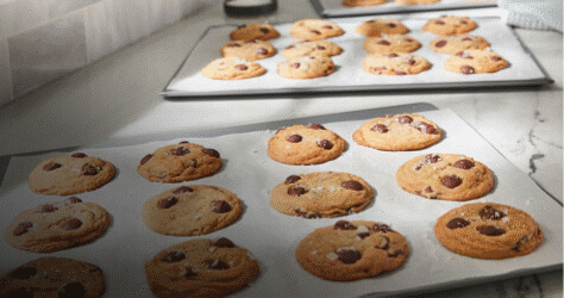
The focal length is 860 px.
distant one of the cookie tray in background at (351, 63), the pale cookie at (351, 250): cookie tray in background
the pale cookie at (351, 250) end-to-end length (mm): 84
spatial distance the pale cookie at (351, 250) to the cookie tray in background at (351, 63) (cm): 39.9
